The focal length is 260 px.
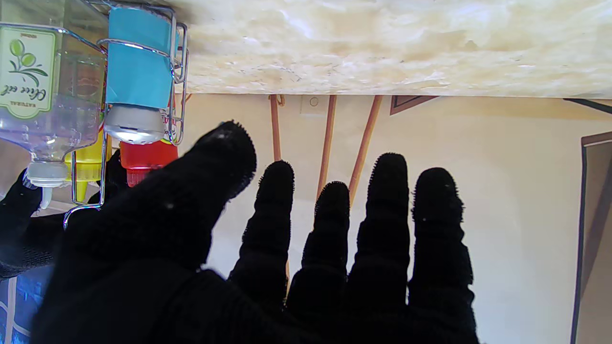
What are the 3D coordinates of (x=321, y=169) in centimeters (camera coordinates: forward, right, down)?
(41.3, 2.8, -1.1)

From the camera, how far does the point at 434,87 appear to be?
31.1 cm

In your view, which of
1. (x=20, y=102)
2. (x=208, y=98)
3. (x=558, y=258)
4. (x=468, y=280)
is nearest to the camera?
(x=468, y=280)

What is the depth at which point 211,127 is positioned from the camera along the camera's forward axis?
0.468 meters

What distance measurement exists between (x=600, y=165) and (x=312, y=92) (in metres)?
0.360

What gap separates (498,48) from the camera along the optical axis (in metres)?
0.197

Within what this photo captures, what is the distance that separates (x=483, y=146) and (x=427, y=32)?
220 mm

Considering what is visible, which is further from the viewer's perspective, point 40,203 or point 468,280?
point 40,203

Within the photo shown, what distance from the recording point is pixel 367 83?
318 millimetres

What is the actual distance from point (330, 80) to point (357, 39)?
11.1 cm

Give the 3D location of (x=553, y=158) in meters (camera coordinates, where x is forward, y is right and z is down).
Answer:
(0.311, 0.302, -0.021)

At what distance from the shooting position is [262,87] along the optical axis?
0.382m

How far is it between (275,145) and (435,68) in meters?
0.263

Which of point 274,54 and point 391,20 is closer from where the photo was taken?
point 391,20

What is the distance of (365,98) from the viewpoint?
15.37 inches

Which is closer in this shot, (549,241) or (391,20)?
(391,20)

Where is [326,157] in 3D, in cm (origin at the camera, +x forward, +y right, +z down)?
(41.1, 3.6, -3.0)

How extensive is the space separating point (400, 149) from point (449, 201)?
0.283 m

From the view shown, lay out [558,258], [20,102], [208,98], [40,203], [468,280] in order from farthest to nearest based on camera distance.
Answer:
[208,98], [558,258], [40,203], [20,102], [468,280]

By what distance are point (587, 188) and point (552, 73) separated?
0.165 meters

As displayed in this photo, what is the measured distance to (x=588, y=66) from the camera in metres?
0.210

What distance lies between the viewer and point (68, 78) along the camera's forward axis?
0.175m

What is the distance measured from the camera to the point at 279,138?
1.437ft
